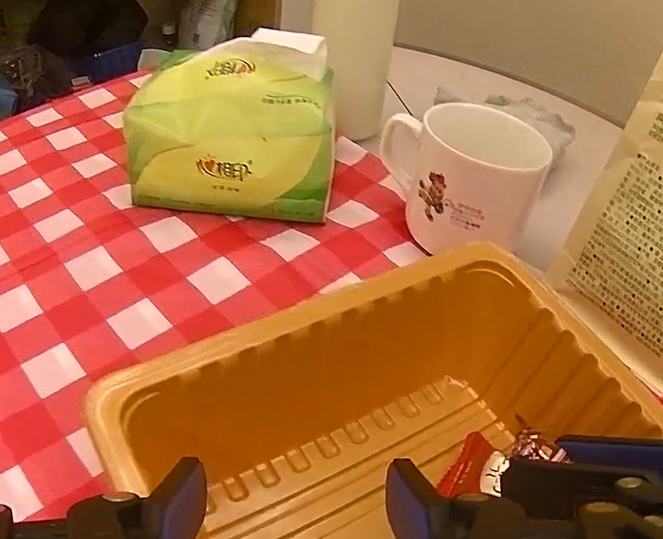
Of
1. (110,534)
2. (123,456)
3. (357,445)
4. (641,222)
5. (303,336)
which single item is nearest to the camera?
(110,534)

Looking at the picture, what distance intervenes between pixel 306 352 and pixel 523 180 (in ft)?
0.572

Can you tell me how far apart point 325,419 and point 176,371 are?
8.6 cm

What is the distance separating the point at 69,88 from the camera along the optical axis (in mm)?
1065

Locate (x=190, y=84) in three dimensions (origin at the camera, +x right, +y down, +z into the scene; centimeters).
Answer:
(-8.9, -12.0, 36.1)

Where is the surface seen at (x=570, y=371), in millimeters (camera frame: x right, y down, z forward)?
(113, 46, 260)

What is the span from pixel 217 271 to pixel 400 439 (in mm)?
151

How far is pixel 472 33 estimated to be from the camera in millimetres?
1136

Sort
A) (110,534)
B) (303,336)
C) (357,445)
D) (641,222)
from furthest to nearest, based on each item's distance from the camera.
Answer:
(641,222), (357,445), (303,336), (110,534)

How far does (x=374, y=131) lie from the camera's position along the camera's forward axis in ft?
1.606

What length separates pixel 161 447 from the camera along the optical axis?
0.216 m

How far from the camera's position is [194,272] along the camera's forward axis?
0.353m

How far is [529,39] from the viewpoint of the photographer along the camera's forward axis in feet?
3.428

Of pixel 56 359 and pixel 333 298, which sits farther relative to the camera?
pixel 56 359

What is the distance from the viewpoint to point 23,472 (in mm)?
239

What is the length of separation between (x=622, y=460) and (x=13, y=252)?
1.173 ft

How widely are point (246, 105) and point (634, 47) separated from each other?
83.9 cm

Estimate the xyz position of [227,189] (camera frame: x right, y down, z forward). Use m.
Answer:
(-0.066, -0.052, 0.373)

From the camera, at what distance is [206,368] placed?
0.218m

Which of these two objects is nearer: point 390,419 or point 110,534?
point 110,534

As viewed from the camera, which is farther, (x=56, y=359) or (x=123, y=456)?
(x=56, y=359)

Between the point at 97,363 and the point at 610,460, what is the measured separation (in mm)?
248

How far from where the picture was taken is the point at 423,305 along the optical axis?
27.7 cm
